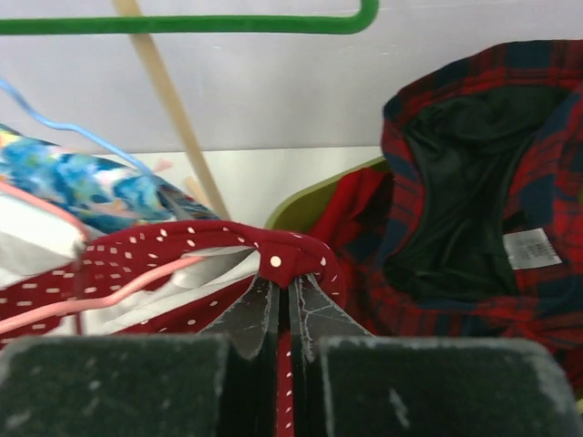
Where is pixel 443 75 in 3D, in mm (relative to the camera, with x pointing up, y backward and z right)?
(148, -406, 157)

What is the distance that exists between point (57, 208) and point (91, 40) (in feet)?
1.293

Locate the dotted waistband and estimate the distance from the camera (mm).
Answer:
(270, 250), 124 mm

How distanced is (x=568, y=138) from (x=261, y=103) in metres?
0.401

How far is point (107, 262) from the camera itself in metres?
0.185

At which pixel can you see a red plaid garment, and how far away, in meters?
(488, 191), 0.352 meters

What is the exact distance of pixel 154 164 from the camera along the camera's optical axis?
27.32 inches

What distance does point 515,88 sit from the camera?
1.377 feet

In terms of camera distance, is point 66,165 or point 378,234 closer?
point 66,165

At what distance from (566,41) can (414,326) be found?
0.310 m

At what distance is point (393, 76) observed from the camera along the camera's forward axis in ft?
1.799

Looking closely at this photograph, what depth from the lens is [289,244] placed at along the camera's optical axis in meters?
0.126

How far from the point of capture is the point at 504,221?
12.93 inches

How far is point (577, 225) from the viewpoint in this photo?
1.272 feet

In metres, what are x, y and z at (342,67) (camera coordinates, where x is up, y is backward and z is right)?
(0.208, -0.542, 0.071)

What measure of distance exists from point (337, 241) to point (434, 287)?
0.136m

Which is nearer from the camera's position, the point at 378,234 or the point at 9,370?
the point at 9,370

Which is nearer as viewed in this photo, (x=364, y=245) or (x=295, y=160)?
(x=364, y=245)

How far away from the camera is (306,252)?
0.128 meters
